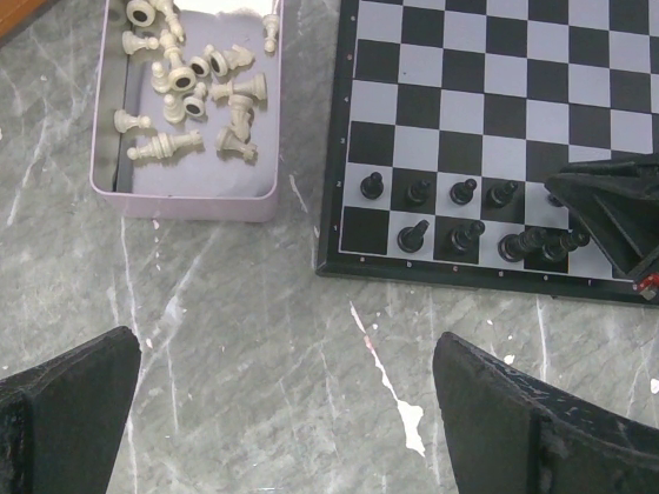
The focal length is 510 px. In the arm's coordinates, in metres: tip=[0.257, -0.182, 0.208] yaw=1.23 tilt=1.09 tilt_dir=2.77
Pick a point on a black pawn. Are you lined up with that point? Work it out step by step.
Black pawn: at (411, 234)
Where the gripper would land if lowered vertically: (278, 362)
Gap right in the picture ≈ 0.085 m
Gap up in the picture ≈ 0.083 m
Picture right, in the arm's axes = (cos(yaw), sin(yaw)) = (cos(1.23), sin(1.23)) = (0.334, 0.942)
Picture up, in the arm's axes = (-sin(yaw), cos(yaw)) = (-0.942, 0.334)
Move = gap right × picture right + gap up × picture up = 0.085 × (0.334, 0.942) + 0.083 × (-0.942, 0.334) = (-0.050, 0.108) m
New position = tip + move = (0.257, -0.182) + (-0.050, 0.108) = (0.207, -0.074) m
Distance to move = √((-0.050)² + 0.108²) = 0.119 m
Lined up (within 0.02 m)? 0.119 ≥ 0.02, so no
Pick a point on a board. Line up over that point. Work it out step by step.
Board: at (498, 86)
Where the gripper would land if lowered vertically: (278, 362)
Gap right in the picture ≈ 0.155 m
Gap up in the picture ≈ 0.199 m
Picture right, in the arm's axes = (cos(yaw), sin(yaw)) = (cos(1.23), sin(1.23)) = (0.334, 0.942)
Picture up, in the arm's axes = (-sin(yaw), cos(yaw)) = (-0.942, 0.334)
Move = gap right × picture right + gap up × picture up = 0.155 × (0.334, 0.942) + 0.199 × (-0.942, 0.334) = (-0.136, 0.212) m
New position = tip + move = (0.257, -0.182) + (-0.136, 0.212) = (0.121, 0.030) m
Distance to move = √((-0.136)² + 0.212²) = 0.252 m
Already lined up (within 0.02 m)? 0.252 ≥ 0.02, so no
